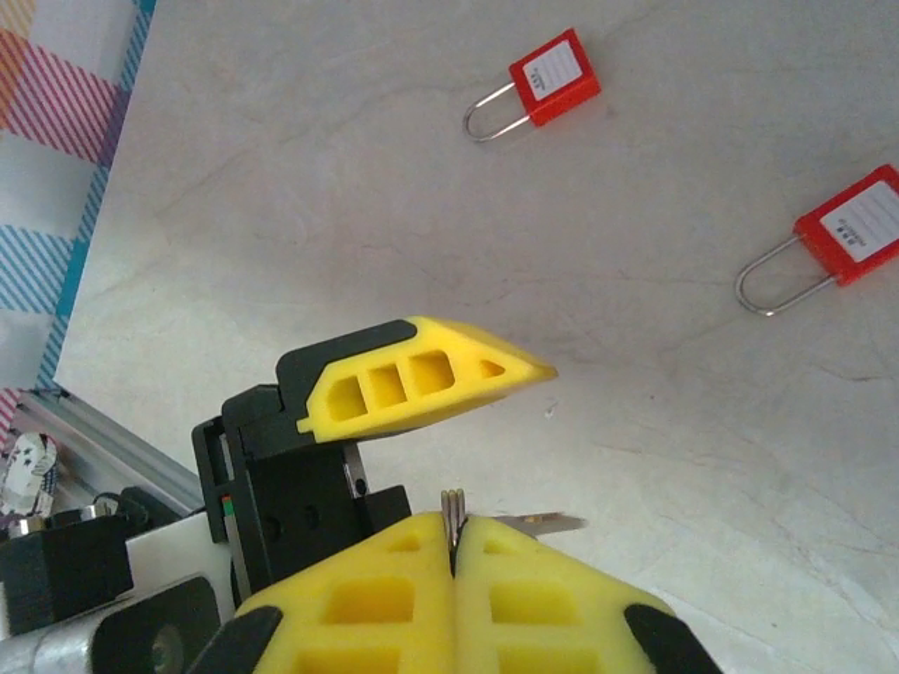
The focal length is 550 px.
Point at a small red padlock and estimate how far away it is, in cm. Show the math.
Pixel: (850, 232)
Edge pixels: (805, 214), (848, 282)
Apparent size = sqrt((848 - 805)^2 + (282 - 214)^2) = 80 px
Real size ≈ 3.8 cm
Distance from the camera = focal length * real size / apparent size = 550 * 3.8 / 80 = 26.1 cm
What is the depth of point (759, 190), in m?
0.297
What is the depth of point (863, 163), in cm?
27.7
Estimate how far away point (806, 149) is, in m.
0.289
